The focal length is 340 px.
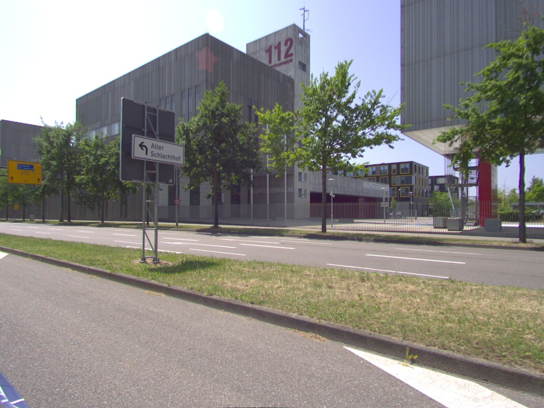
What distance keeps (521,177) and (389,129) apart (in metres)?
7.50

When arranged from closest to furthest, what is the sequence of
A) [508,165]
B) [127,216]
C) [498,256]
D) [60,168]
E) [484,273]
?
[484,273]
[498,256]
[508,165]
[60,168]
[127,216]

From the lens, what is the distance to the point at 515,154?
16.7 meters

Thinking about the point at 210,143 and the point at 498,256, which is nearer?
the point at 498,256

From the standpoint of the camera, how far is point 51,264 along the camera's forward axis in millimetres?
8717

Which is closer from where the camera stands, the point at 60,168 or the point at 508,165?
the point at 508,165

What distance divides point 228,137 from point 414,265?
19.1 meters

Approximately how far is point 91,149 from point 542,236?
161 feet

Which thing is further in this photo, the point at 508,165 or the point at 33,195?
the point at 33,195

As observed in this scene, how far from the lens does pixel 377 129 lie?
2073 cm

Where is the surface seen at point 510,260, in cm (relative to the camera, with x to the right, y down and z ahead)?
(742, 170, 1087)

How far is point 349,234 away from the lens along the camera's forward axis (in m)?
23.4

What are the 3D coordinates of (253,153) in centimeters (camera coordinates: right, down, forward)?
(-161, -415, 2856)

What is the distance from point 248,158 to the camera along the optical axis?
98.1 feet

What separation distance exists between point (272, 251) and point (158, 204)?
1374 inches

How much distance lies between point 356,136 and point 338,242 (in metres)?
5.93

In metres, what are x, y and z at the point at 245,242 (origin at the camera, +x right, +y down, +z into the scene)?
(-1.29, 1.87, 16.74)

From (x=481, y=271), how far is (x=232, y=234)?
58.5ft

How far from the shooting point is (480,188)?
3461 cm

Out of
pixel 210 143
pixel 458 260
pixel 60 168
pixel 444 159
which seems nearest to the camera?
pixel 458 260

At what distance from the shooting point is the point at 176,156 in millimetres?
8888

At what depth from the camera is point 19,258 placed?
407 inches

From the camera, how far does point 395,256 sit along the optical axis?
37.6 feet
